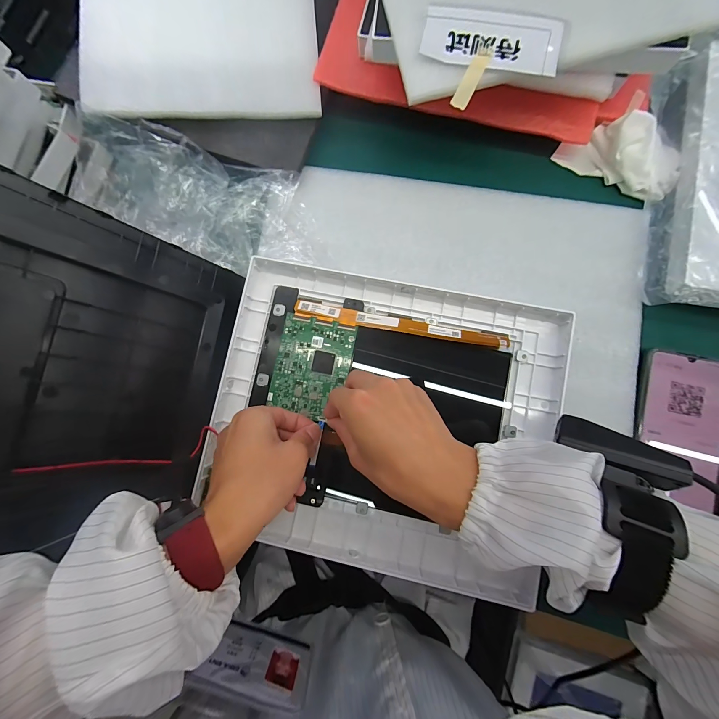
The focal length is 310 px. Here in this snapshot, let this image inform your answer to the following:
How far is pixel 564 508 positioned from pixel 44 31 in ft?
2.155

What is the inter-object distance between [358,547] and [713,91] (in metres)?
0.535

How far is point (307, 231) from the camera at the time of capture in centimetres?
30.9

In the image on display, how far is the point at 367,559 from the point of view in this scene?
0.904ft

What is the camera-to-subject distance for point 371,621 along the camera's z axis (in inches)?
13.93

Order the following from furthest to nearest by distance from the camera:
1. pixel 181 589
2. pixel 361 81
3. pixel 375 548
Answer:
pixel 361 81, pixel 375 548, pixel 181 589

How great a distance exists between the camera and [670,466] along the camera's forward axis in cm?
19.0

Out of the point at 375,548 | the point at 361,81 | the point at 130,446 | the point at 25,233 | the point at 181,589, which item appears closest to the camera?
the point at 181,589

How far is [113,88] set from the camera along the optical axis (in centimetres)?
28.7

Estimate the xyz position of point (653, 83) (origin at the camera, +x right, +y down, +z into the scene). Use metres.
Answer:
(0.291, -0.273, 0.303)

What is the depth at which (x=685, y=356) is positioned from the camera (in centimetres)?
28.4

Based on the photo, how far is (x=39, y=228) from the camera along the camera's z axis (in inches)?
7.64

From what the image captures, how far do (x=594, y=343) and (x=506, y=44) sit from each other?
0.853ft

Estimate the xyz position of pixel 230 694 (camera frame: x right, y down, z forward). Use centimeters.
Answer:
(-9.8, 25.6, 23.4)

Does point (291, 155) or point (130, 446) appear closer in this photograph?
point (130, 446)

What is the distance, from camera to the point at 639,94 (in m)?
0.298

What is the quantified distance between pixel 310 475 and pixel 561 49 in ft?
1.326

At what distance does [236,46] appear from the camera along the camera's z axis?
1.035ft

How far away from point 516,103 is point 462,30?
0.302ft

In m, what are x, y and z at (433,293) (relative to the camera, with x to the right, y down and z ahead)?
(0.071, -0.063, 0.292)

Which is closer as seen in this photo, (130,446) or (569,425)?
(569,425)

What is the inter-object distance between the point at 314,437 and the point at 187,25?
429 millimetres

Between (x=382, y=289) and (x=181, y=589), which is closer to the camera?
(x=181, y=589)
